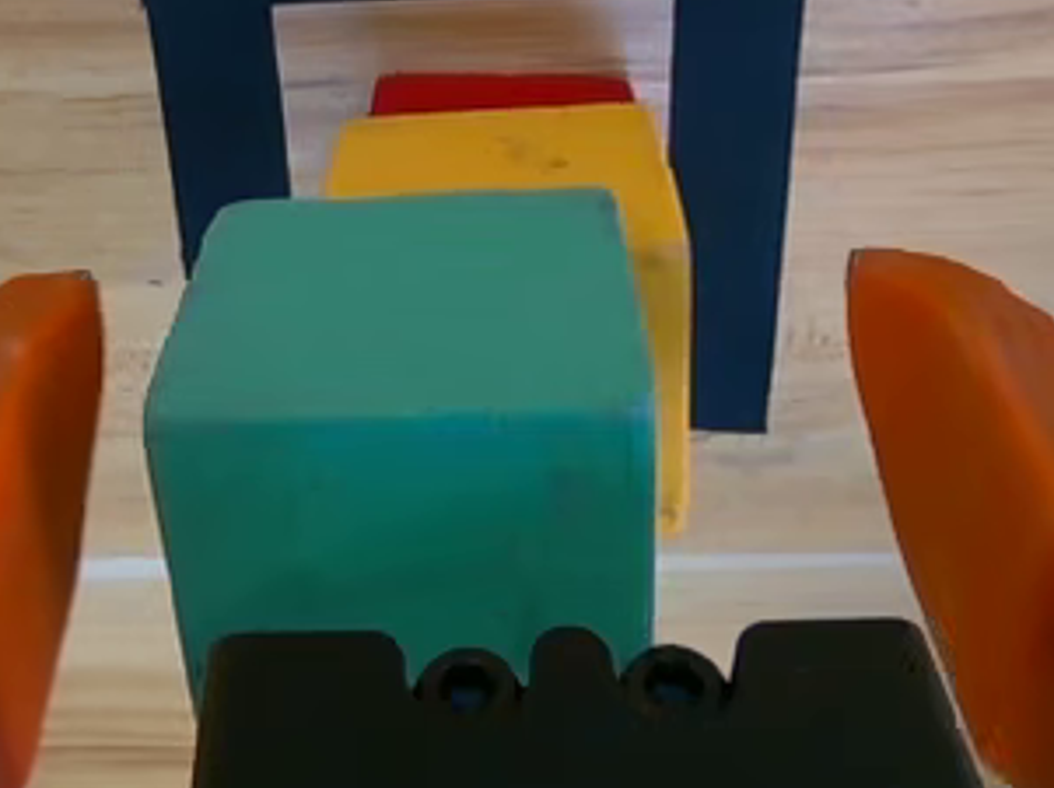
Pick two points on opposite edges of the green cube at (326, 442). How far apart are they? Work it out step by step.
Real size: about 4.1 cm
Opposite edges: (147, 466), (651, 401)
Size in the image = sqrt((651 - 147)^2 + (466 - 401)^2) = 508 px
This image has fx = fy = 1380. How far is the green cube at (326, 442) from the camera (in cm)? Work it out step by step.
Depth = focal length * real size / size in the image = 1380 * 4.1 / 508 = 11.1 cm
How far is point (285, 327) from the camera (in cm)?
12.1
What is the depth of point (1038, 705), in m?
0.107
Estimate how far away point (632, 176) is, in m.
0.162
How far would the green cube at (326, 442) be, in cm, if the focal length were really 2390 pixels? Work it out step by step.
Depth = focal length * real size / size in the image = 2390 * 4.1 / 508 = 19.3 cm
